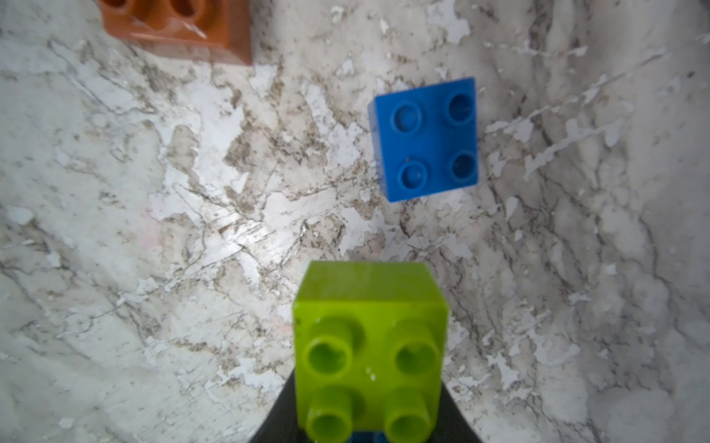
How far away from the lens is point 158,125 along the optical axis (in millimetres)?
89

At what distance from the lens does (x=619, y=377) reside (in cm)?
14.4

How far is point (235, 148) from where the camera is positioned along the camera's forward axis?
9.3 cm

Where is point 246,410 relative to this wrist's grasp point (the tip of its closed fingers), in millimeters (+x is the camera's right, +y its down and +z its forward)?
(-58, 42, 34)

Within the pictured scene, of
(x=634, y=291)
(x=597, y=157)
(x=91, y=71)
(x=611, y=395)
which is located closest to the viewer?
(x=91, y=71)

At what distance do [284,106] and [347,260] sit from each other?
6.2 centimetres

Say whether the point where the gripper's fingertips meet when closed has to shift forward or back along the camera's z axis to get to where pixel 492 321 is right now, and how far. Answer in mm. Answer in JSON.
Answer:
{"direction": "forward", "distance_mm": 30}

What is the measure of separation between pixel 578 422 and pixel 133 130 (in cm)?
26.8

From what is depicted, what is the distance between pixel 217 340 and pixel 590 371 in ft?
0.659

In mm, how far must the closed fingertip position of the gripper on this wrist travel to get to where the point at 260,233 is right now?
62

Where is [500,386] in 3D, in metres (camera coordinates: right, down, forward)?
(0.080, 0.086, 0.138)

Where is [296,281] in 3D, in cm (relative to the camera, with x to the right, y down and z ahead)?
(-2.7, 2.5, 11.1)

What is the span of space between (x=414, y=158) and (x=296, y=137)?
45 mm

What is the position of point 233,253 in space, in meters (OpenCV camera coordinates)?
(-0.052, 0.013, 0.105)

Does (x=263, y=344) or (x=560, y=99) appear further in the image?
(x=263, y=344)

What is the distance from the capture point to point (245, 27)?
79 mm

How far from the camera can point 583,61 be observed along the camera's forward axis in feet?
0.309

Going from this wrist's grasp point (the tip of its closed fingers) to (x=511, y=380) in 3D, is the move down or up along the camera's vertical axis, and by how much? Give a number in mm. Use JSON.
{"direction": "down", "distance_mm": 32}

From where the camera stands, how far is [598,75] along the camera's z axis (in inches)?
3.78

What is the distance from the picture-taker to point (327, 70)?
8.9 cm

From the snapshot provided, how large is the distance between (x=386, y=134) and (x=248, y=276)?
8.0 centimetres

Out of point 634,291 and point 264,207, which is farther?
point 634,291

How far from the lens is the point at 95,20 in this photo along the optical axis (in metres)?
0.080

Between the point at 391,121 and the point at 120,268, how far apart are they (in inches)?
4.78

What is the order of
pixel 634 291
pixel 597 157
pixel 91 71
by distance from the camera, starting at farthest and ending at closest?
pixel 634 291, pixel 597 157, pixel 91 71

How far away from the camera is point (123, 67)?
0.084m

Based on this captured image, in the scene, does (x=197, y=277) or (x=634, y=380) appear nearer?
(x=197, y=277)
